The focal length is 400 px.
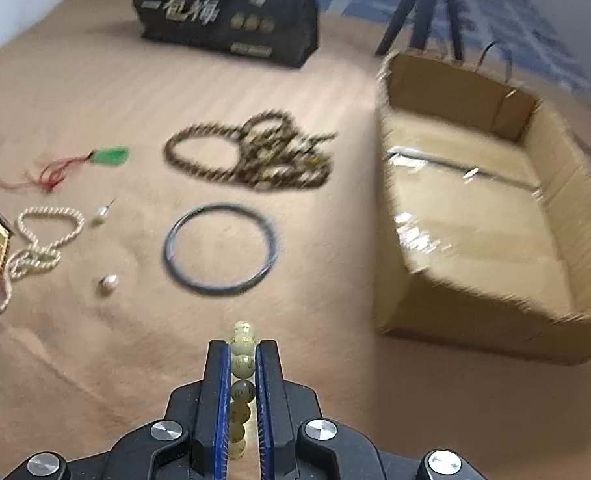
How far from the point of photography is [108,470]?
5.8 cm

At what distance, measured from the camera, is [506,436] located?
0.19 meters

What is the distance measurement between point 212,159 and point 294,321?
0.15m

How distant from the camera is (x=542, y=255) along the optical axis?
0.27 metres

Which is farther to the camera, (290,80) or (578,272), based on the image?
(290,80)

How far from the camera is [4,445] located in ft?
0.51

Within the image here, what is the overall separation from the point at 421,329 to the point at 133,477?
0.18 meters

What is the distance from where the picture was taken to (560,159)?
11.61 inches

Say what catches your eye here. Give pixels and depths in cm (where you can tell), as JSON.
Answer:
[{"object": "open cardboard box", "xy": [498, 207], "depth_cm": 30.2}, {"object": "pale yellow bead bracelet", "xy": [242, 370]}, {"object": "bangle", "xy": [222, 243]}, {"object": "single loose pearl", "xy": [109, 283], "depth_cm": 22.4}]

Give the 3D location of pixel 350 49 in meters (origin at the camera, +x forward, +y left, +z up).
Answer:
(0.478, -0.077, 0.247)

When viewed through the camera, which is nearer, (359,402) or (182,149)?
(359,402)

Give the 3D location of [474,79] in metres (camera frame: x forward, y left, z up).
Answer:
(0.341, -0.178, 0.154)

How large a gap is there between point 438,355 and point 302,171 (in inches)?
6.43

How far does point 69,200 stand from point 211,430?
0.849ft

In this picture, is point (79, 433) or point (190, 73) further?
point (190, 73)

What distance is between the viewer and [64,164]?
294 mm

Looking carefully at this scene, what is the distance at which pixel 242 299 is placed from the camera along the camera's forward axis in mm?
232

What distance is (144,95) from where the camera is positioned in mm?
367
